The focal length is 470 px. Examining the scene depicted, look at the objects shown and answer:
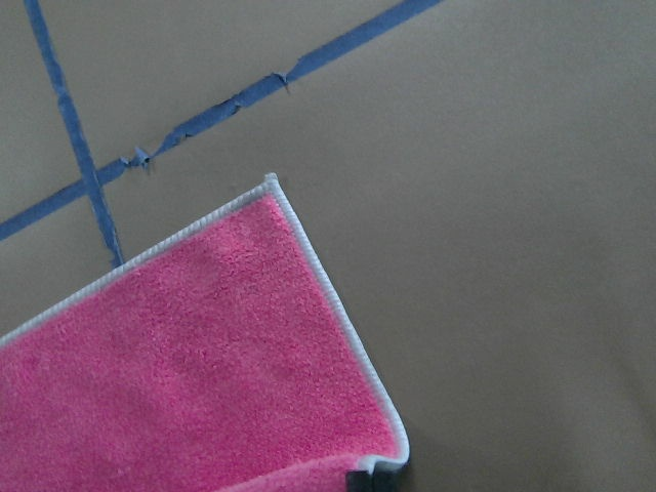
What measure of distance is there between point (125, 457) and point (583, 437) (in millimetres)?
230

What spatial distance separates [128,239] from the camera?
27.0 cm

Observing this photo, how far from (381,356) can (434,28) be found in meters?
0.164

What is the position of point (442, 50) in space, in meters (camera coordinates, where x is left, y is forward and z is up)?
(-0.056, 0.234, 0.096)

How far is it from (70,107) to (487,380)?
28.2cm

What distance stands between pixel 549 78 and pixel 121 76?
0.234 metres

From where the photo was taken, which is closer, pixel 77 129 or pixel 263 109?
pixel 263 109

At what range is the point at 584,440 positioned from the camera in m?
0.207

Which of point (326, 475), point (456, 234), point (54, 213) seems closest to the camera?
point (326, 475)

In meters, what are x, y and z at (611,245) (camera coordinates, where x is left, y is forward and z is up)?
(-0.125, 0.210, 0.000)

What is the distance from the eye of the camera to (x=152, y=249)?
0.868 feet

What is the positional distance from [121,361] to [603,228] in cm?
25.3

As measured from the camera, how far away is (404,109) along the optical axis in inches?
9.32

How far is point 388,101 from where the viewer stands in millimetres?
239

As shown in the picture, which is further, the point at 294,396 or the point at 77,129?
the point at 77,129

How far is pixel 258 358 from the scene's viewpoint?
24.4cm

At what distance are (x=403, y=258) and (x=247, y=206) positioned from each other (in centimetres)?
8.7

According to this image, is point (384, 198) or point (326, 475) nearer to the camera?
point (326, 475)

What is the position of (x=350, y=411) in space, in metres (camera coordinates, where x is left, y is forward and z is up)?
(-0.010, 0.231, -0.082)

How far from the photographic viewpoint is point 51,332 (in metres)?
0.275

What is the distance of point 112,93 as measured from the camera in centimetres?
28.1

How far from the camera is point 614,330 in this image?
0.679ft

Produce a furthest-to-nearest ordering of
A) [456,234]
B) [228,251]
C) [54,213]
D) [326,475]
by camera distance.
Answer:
[54,213] > [228,251] > [456,234] > [326,475]
